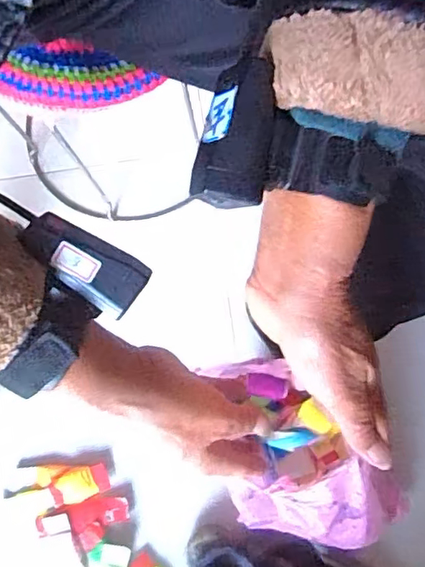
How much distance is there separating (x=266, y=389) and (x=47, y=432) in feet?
0.955

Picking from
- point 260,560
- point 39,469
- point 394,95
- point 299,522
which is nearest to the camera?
point 394,95

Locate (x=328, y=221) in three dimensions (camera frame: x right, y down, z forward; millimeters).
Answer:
(56, -30, 254)

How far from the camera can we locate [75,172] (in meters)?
0.705

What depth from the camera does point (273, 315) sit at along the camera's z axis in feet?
0.925

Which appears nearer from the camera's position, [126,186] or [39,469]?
[39,469]

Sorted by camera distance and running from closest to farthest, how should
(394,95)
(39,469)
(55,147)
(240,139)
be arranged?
(394,95), (240,139), (39,469), (55,147)

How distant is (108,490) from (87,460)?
0.151 ft

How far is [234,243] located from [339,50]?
43.7 centimetres

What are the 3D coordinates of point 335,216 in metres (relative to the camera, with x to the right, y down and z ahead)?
(0.059, -0.032, 0.253)

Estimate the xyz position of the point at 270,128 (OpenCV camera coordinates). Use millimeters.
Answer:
(28, -75, 254)

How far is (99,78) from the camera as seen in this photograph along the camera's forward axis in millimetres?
434

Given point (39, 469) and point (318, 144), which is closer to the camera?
point (318, 144)

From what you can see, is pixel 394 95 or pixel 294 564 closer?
pixel 394 95

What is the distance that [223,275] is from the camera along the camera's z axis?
2.179 ft

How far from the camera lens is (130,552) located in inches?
23.50

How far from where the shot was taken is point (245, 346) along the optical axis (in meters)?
0.642

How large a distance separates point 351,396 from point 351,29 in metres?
0.172

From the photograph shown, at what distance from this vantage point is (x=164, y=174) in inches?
28.09

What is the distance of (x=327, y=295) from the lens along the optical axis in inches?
10.28

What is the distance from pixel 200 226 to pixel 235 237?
4.9cm

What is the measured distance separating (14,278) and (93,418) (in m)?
0.429

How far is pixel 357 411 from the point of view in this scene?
0.903ft
